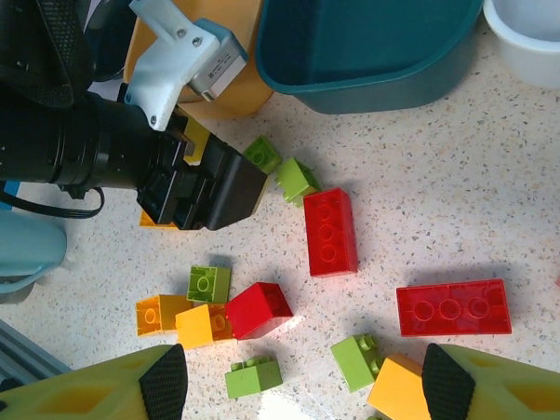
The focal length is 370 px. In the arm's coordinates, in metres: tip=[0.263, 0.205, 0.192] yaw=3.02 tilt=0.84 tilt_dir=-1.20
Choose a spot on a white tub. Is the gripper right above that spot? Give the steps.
White tub: pixel (549, 62)
Spot straight below the gripper: (421, 337)
Error right in the picture ≈ 0.088 m
Error up in the picture ≈ 0.149 m
Picture right, in the arm's axes = (cos(yaw), sin(yaw)) = (cos(3.02), sin(3.02)) = (-0.993, 0.121)
Picture up, in the arm's axes = (-sin(yaw), cos(yaw)) = (-0.121, -0.993)
Move = error right × picture right + error up × picture up = 0.088 × (-0.993, 0.121) + 0.149 × (-0.121, -0.993) = (-0.105, -0.137) m
Goal = tip + move = (0.263, 0.205) + (-0.105, -0.137) = (0.158, 0.068) m
Length of the move = √((-0.105)² + (-0.137)²) = 0.173 m
Lined up (within 0.02 m)? 0.173 ≥ 0.02, so no
